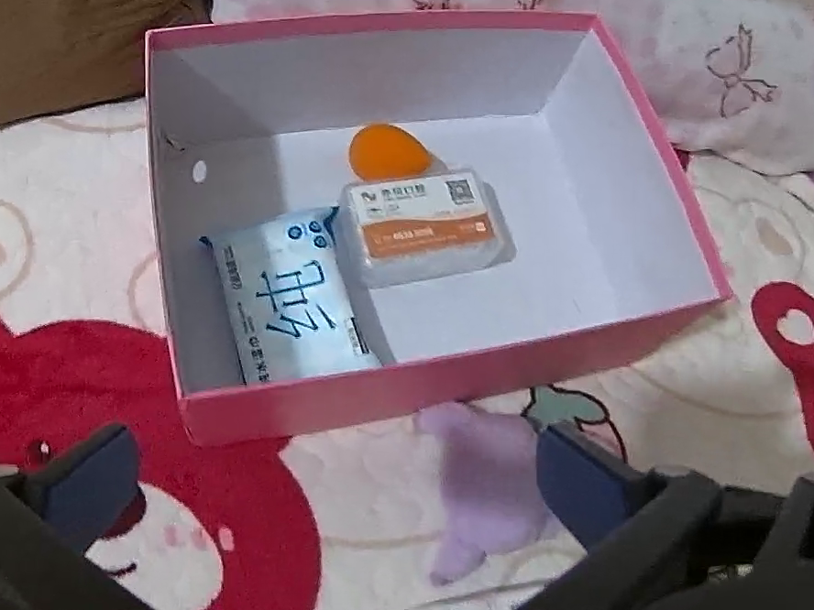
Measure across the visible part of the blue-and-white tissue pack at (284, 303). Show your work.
True size ≈ 6.7 cm
Opposite edges: (229, 319), (345, 286)
Size in the image = sqrt((345 - 229)^2 + (319 - 286)^2) = 121 px
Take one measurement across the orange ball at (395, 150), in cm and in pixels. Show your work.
True size ≈ 4.8 cm
Opposite edges: (348, 154), (425, 148)
Size in the image = sqrt((425 - 348)^2 + (154 - 148)^2) = 77 px
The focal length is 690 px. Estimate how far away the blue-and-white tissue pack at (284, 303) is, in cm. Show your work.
Depth = focal length * true size / size in the image = 690 * 6.7 / 121 = 38.2 cm
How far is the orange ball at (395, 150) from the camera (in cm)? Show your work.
Depth = focal length * true size / size in the image = 690 * 4.8 / 77 = 43.0 cm
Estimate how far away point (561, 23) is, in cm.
40.1
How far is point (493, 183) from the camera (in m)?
0.461
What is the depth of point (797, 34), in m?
0.420
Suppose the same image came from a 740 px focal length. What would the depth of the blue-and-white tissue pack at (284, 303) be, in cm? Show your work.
Depth = focal length * true size / size in the image = 740 * 6.7 / 121 = 41.0 cm
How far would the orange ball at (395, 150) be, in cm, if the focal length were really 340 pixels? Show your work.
Depth = focal length * true size / size in the image = 340 * 4.8 / 77 = 21.2 cm
